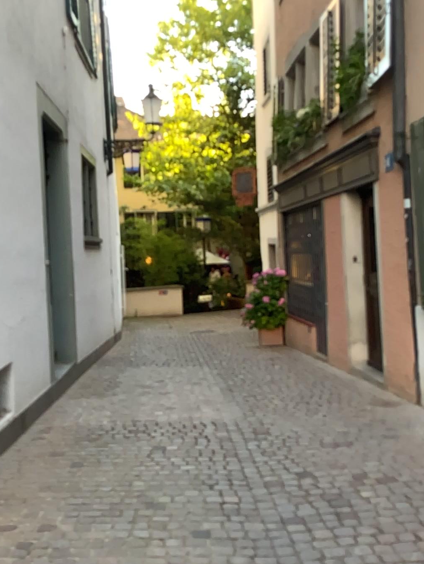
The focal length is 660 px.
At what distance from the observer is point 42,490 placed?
148 inches

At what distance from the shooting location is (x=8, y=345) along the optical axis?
489cm

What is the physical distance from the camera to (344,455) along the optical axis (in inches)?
174

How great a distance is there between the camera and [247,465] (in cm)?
428

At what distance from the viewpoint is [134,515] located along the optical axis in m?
3.42

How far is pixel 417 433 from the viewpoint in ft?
16.1

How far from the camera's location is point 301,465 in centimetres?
428

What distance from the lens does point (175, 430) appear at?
5.04m

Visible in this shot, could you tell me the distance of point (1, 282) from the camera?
4771 millimetres
